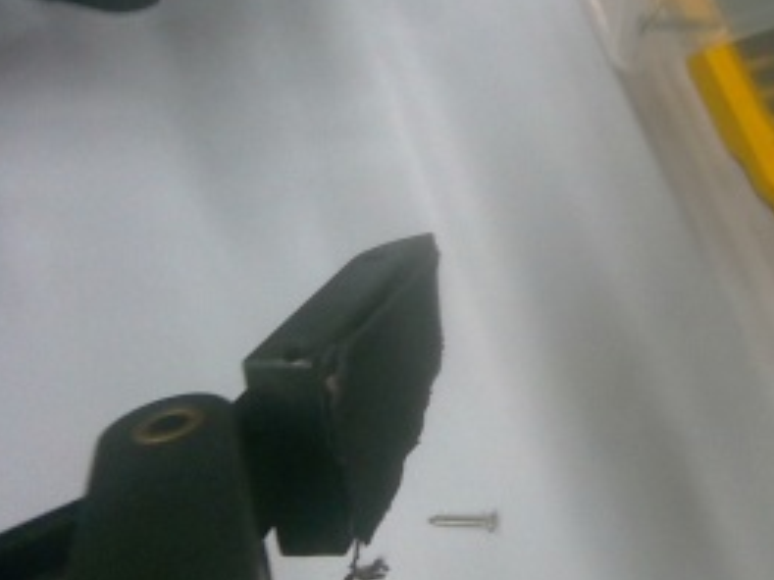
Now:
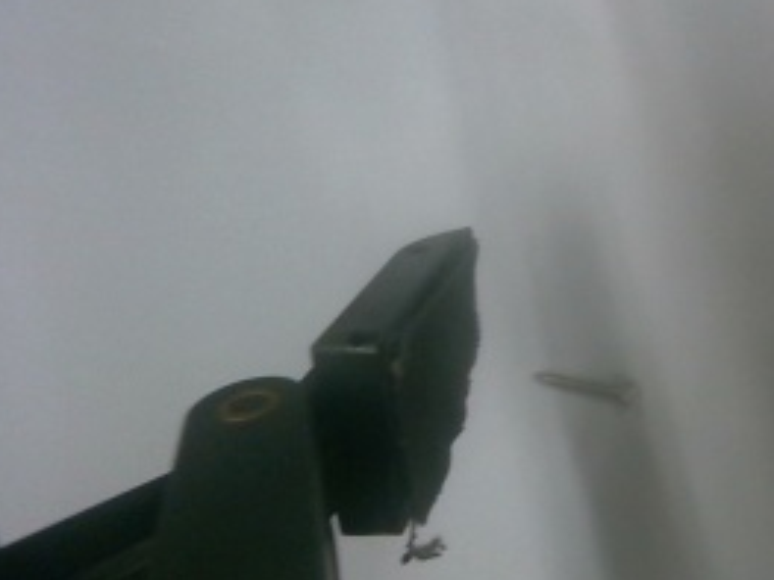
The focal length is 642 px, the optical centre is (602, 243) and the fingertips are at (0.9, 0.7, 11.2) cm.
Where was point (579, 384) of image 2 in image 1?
[459, 521]
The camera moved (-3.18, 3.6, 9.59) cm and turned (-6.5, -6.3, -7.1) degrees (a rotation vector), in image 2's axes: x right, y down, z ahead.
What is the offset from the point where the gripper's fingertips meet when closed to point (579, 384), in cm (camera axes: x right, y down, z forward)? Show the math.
Match in image 1: (459, 521)
Lens distortion: small
Corrected for the turn = (459, 521) rotated by (6.5, 6.3, 7.1) degrees = (509, 420)
Shift in x = 509 - 579 = -70 px
Pixels from centre = 509 - 602 = -93 px
Depth = (focal length · move right - pixels from centre · move ahead) / shift = (642 · (-3.18) - (-93) · 9.59) / (-70) = (-2041.56 - (-891.87)) / (-70) = -1149.69 / (-70) = 16.4 cm
Right of the camera = (x - centre x) · depth / focal length = (579 - 602) · 16.4 / 642 = -0.6 cm
Down from the camera = (y - centre y) · depth / focal length = (384 - 243) · 16.4 / 642 = 3.6 cm
Offset = (right, down, depth) - fingertips = (-0.6, 3.6, 16.4) - (0.9, 0.7, 11.2) = (-1.5, 2.9, 5.2) cm
Would closing now pinch that exact spot? no
